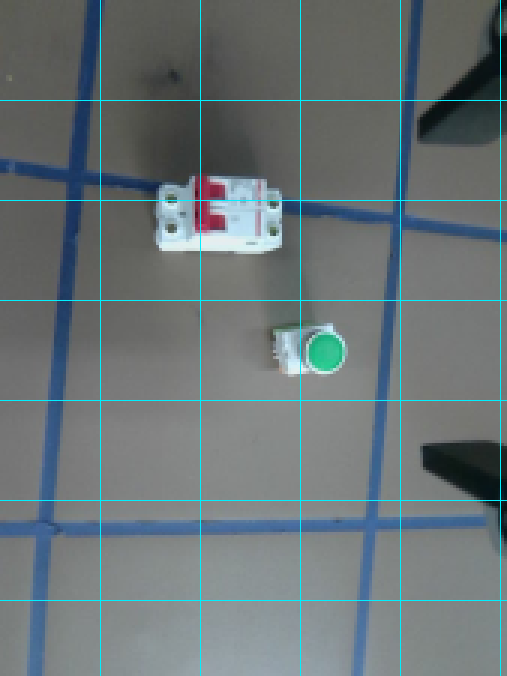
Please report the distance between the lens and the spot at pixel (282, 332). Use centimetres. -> Approximately 33.0 cm.
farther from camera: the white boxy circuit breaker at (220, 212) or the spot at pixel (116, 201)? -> It would be the spot at pixel (116, 201).
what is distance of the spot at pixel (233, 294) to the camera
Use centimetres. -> It's about 35.1 cm away.
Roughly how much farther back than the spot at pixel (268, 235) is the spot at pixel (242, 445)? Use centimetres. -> The spot at pixel (242, 445) is 4.9 cm farther back.
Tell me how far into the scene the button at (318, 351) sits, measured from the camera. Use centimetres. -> That's 30.7 cm.
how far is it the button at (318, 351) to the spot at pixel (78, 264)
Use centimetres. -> approx 16.9 cm
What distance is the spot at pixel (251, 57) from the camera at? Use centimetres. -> Approximately 34.6 cm.
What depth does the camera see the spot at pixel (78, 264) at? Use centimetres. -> It's 32.7 cm away.
